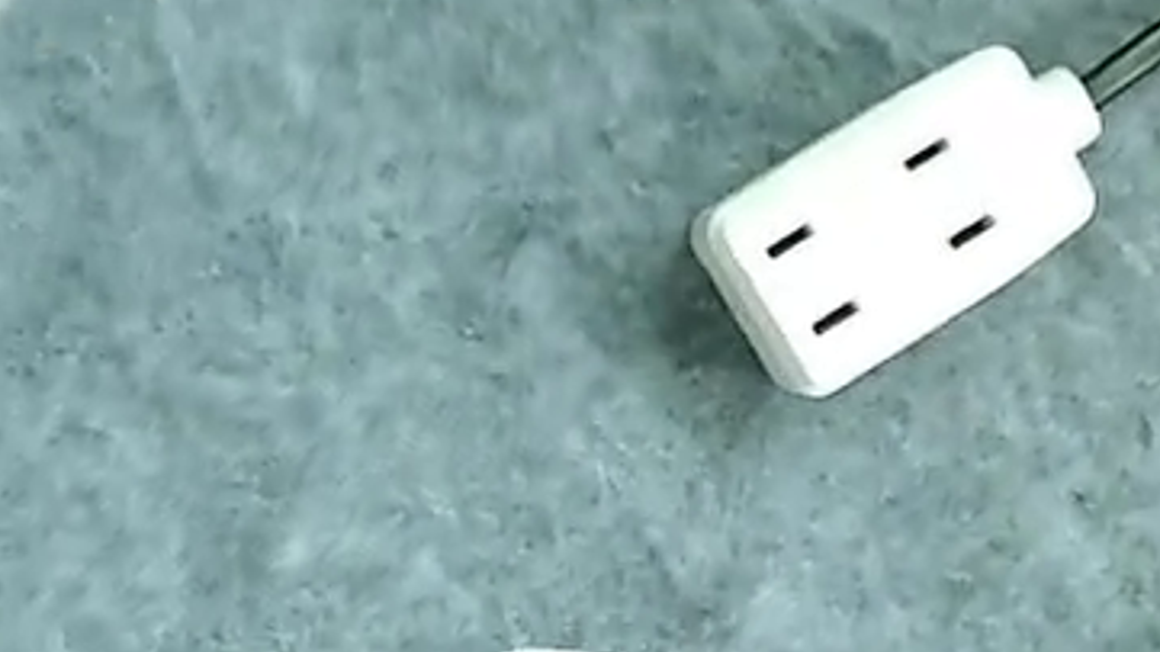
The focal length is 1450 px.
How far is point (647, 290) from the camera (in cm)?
21.1
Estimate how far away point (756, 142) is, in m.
0.210
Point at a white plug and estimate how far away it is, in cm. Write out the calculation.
Position in the image: (927, 200)
Endpoints: (737, 321), (1093, 103)
Size in the image = √((1093 − 737)² + (321 − 103)²) = 417 px
Actual size ≈ 5.9 cm
Distance = focal length × actual size ÷ size in the image = 1450 × 5.9 ÷ 417 = 20.5 cm
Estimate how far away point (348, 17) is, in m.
0.203
